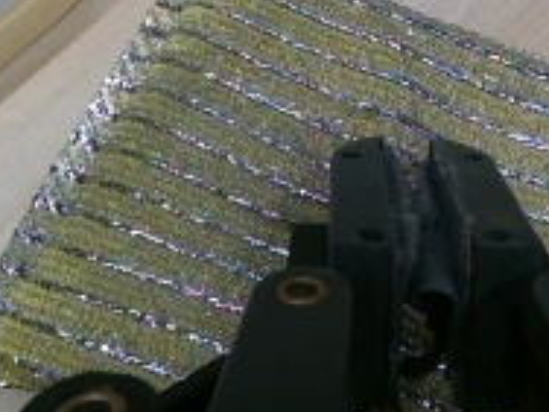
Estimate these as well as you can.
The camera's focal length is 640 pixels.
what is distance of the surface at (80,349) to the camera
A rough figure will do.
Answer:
~12 centimeters
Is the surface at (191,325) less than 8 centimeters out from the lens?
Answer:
Nope
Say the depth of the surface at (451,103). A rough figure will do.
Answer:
~13 centimeters
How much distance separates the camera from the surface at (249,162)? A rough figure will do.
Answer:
~13 centimeters
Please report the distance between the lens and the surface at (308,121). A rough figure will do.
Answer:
~13 centimeters
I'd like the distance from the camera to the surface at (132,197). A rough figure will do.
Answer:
~13 centimeters
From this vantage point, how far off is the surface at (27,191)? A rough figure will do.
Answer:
~13 centimeters
